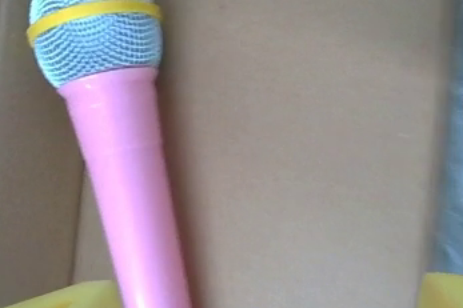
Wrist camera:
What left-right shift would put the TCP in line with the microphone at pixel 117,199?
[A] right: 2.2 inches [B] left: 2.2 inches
B

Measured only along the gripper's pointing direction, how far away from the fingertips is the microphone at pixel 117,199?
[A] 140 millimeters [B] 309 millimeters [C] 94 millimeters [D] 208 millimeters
C

